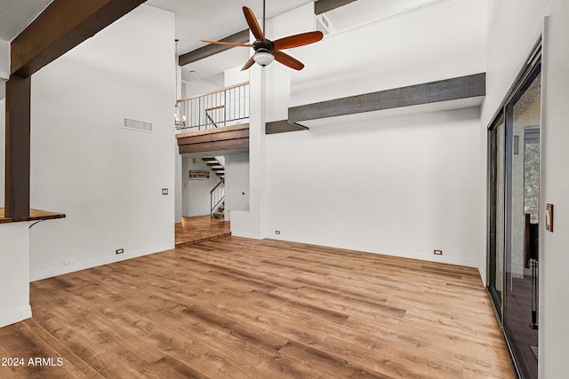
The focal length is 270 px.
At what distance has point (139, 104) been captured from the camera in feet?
16.5

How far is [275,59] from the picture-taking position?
12.4 feet

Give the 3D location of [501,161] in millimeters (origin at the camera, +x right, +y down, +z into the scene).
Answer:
(2162, -274, 2723)

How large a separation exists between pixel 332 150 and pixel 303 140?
0.74m

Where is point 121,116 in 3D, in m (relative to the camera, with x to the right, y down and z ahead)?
(-2.84, -1.27, 4.77)

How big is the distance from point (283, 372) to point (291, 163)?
15.3ft

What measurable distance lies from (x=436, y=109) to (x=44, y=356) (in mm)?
5573

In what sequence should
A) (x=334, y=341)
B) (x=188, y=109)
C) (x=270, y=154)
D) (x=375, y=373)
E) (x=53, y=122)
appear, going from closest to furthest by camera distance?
(x=375, y=373) < (x=334, y=341) < (x=53, y=122) < (x=270, y=154) < (x=188, y=109)

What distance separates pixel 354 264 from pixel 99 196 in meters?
4.32

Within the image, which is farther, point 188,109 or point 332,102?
point 188,109

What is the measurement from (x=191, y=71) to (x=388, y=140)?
784 centimetres

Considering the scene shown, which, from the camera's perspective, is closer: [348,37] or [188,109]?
[348,37]

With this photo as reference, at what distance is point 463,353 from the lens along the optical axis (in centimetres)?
215

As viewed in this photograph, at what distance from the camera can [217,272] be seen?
4098mm

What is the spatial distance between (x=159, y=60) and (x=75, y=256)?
3823mm

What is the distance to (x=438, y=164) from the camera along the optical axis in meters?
4.58

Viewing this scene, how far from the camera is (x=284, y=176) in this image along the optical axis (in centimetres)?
629

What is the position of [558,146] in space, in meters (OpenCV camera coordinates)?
(1.19, -0.19, 1.19)

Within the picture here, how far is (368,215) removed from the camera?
525 cm

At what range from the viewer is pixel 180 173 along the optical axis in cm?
920

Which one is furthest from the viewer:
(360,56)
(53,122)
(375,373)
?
(360,56)

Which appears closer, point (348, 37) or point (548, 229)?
point (548, 229)

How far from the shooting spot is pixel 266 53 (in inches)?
139
